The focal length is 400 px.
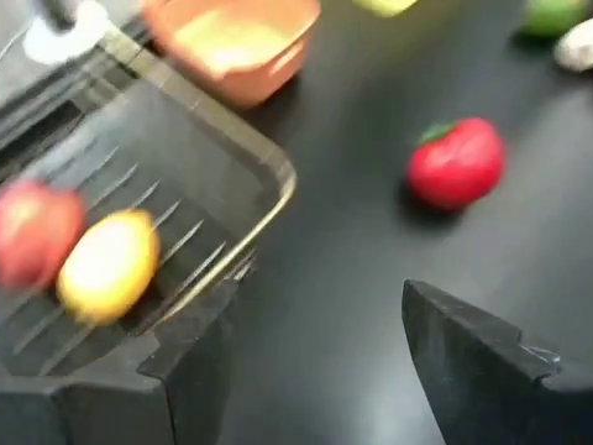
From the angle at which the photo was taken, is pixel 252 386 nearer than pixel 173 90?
Yes

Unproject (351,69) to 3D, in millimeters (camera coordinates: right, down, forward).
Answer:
(57, -158, 416)

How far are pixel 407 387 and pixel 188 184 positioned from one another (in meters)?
0.240

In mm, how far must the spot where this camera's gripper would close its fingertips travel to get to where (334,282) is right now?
210

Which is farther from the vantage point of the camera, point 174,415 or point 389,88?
point 389,88

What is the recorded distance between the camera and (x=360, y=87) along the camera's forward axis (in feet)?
1.333

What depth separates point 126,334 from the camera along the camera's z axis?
0.295 m

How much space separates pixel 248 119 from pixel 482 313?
1.104ft

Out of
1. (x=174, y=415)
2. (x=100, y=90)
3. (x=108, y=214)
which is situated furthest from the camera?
(x=100, y=90)

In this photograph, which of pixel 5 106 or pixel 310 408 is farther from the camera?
pixel 5 106

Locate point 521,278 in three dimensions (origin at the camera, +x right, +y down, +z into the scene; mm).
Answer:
(179, 45, 321)

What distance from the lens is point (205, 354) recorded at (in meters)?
0.075

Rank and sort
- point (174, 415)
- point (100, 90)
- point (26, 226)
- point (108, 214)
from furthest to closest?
1. point (100, 90)
2. point (108, 214)
3. point (26, 226)
4. point (174, 415)

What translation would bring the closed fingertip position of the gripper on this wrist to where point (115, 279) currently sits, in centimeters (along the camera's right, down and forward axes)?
(-12.8, 1.8, 15.2)

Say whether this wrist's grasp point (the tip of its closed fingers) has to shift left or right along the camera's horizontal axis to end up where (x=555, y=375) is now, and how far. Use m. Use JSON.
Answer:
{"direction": "right", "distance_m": 0.031}

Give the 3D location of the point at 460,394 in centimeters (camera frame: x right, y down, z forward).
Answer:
(3.2, 3.3, 7.7)

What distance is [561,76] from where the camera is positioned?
415 millimetres

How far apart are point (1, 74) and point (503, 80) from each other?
487 millimetres

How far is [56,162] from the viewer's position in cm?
35.9

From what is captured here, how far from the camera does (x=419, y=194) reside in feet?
1.156

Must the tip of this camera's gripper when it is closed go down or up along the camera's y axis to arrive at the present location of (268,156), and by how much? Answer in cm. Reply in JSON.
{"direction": "up", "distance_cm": 8.1}

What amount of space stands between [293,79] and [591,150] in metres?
0.290

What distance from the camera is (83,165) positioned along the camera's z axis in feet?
1.178

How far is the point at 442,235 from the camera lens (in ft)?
1.102

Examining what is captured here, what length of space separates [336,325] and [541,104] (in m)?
0.303

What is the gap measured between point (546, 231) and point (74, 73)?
45.7 centimetres

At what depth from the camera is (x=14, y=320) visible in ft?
0.975
